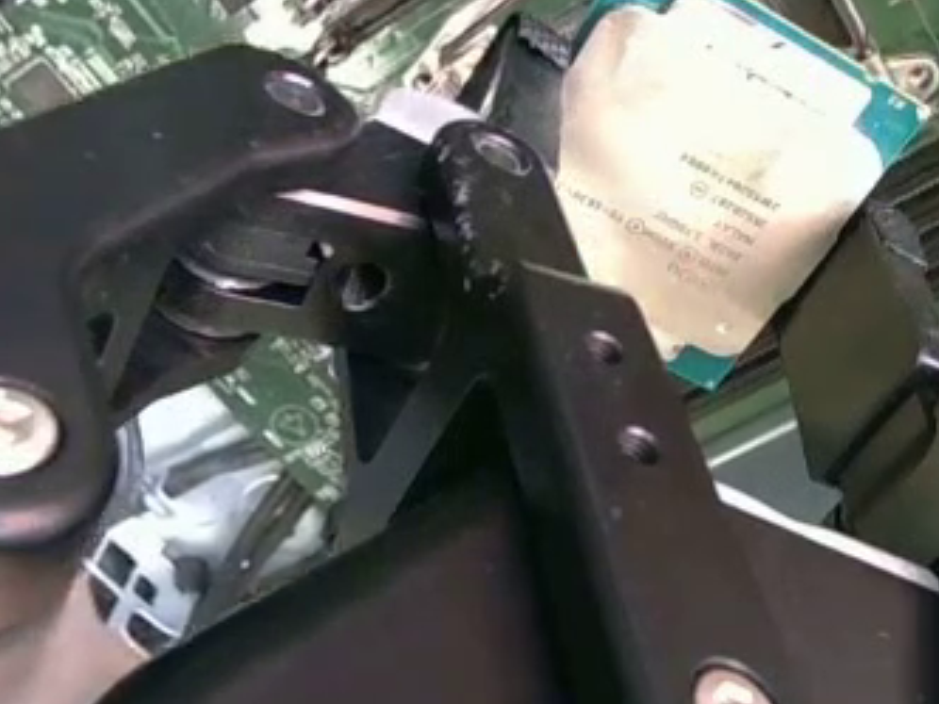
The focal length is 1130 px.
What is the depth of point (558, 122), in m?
0.136
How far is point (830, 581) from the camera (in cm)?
8.9
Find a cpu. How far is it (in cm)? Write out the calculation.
Pixel: (714, 199)
Opposite edges: (572, 60), (820, 257)
Size in the image = √((820 - 572)² + (257 - 60)²) = 317 px
Real size ≈ 4.4 cm
Distance from the camera = focal length × real size / size in the image = 1130 × 4.4 / 317 = 15.7 cm
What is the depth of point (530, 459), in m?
0.080
